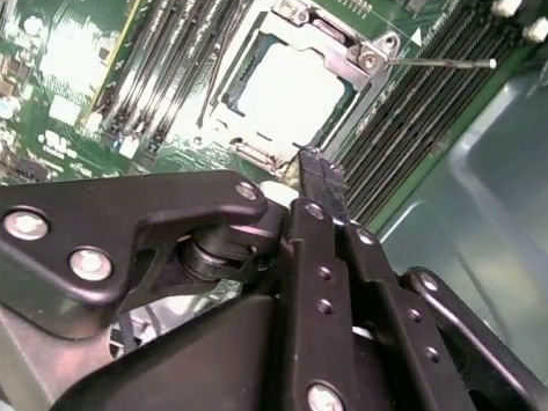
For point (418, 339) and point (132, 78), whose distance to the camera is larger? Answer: Point (132, 78).
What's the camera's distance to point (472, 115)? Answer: About 242mm.
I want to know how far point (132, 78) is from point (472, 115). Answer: About 175mm.
